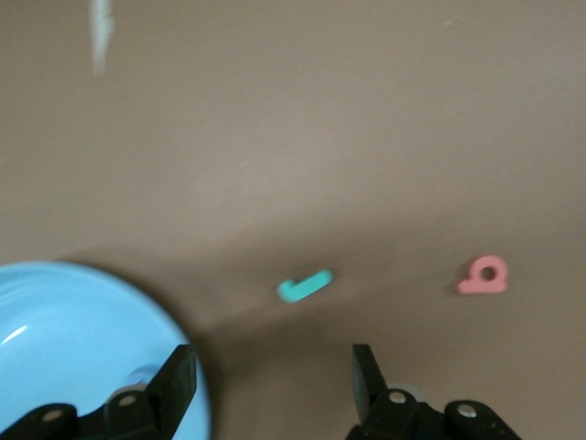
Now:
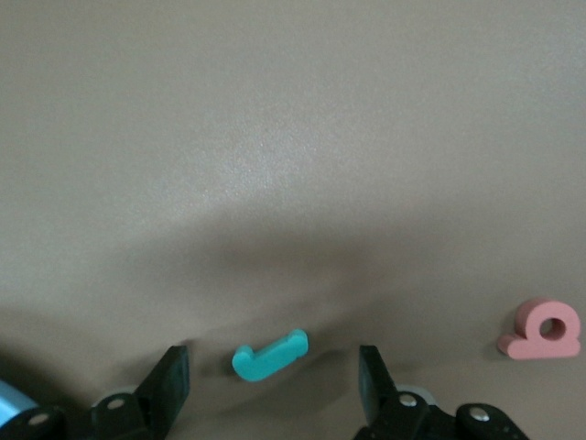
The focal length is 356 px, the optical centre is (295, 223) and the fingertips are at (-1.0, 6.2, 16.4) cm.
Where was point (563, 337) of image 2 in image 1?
[495, 279]
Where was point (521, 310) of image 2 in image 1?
[468, 262]
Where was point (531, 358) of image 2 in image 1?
[475, 293]
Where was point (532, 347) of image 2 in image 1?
[475, 286]
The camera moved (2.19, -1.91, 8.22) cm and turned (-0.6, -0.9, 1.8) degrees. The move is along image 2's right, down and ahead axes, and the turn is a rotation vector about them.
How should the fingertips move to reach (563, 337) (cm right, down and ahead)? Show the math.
In image 1: (495, 279)
Lens distortion: small
With the camera's turn undone = (495, 279) rotated by (0.6, 0.9, -1.8) degrees = (504, 269)
Parallax in y = 269 - 337 = -68 px
Pixels from centre = 269 - 223 = 46 px
Depth = (focal length * move down - pixels from centre * move ahead) / parallax = (356 * (-1.91) - 46 * 8.22) / (-68) = (-679.96 - 378.12) / (-68) = -1058.08 / (-68) = 15.6 cm
Right of the camera ≈ 11.9 cm
Down from the camera ≈ 5.0 cm
Offset = (right, down, depth) - fingertips = (11.9, 5.0, 15.6) - (-1.0, 6.2, 16.4) = (12.9, -1.2, -0.8) cm
Between the fingers? no
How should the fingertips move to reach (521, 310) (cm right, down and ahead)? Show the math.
In image 1: (468, 262)
Lens distortion: small
With the camera's turn undone = (468, 262) rotated by (0.6, 0.9, -1.8) degrees = (476, 253)
Parallax in y = 253 - 310 = -57 px
Pixels from centre = 253 - 223 = 30 px
Depth = (focal length * move down - pixels from centre * move ahead) / parallax = (356 * (-1.91) - 30 * 8.22) / (-57) = (-679.96 - 246.6) / (-57) = -926.56 / (-57) = 16.3 cm
Right of the camera ≈ 10.5 cm
Down from the camera ≈ 4.0 cm
Offset = (right, down, depth) - fingertips = (10.5, 4.0, 16.3) - (-1.0, 6.2, 16.4) = (11.5, -2.2, -0.1) cm
Between the fingers? no
